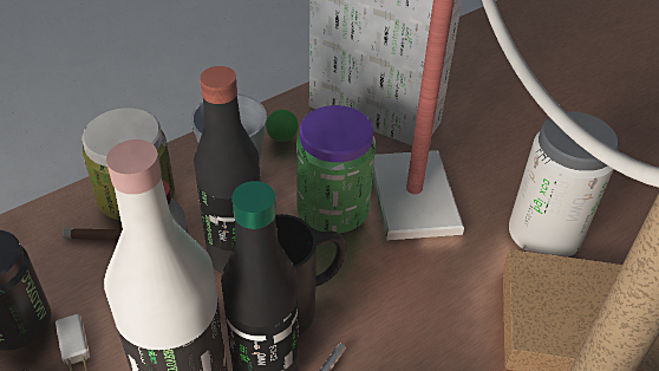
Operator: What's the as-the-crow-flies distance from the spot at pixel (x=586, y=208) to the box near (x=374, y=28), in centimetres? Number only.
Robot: 29.3
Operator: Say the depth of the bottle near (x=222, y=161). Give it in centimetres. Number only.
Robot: 62.9
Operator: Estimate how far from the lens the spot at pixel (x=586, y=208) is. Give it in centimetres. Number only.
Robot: 70.3
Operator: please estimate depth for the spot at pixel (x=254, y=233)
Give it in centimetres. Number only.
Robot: 50.3
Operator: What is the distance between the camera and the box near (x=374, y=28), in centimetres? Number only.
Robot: 79.5
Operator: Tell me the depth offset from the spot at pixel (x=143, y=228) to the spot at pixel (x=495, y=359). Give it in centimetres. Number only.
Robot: 23.3
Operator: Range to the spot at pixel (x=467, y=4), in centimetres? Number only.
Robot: 258.4
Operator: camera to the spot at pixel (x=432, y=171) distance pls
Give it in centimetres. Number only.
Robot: 82.9
